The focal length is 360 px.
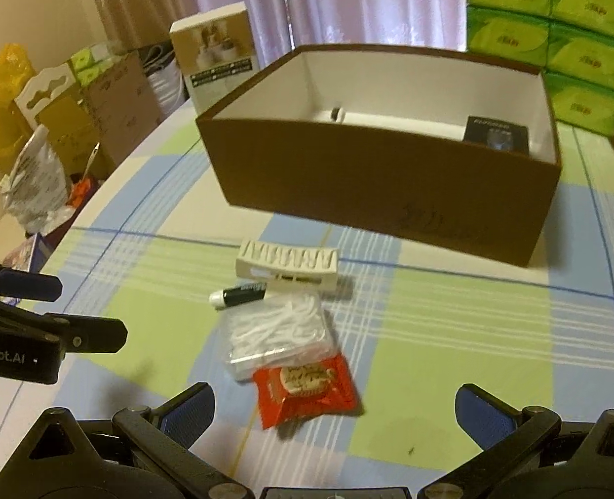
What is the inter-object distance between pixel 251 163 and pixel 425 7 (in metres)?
1.222

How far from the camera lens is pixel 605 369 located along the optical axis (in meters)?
0.216

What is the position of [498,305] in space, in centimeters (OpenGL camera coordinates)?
(16.3, -4.4, -28.2)

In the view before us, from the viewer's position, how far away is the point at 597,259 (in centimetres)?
28.9

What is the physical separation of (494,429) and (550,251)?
0.288m

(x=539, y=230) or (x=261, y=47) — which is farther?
(x=261, y=47)

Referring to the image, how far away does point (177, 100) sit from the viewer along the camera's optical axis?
4.865ft

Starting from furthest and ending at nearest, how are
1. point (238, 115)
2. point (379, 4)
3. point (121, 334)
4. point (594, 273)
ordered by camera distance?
point (379, 4)
point (238, 115)
point (594, 273)
point (121, 334)

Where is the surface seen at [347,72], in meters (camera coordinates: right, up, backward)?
(0.054, 0.258, -0.492)

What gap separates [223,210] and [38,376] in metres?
0.326

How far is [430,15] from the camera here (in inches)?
44.67

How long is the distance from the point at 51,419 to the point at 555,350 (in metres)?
0.318

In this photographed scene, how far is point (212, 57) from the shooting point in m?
0.557

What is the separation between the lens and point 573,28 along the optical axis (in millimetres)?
356

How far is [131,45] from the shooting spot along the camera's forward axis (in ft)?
5.203

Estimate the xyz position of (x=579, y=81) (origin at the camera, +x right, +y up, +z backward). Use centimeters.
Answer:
(39.3, 27.0, -40.0)

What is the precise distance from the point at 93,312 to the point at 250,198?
0.728 feet

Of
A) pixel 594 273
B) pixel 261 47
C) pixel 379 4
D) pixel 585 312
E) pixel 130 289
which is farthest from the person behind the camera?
pixel 261 47

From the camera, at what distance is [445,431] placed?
22.1 cm

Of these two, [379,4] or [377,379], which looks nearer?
[377,379]

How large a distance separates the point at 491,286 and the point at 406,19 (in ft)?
4.252

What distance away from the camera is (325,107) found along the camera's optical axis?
555 millimetres

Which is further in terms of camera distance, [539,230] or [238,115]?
[238,115]
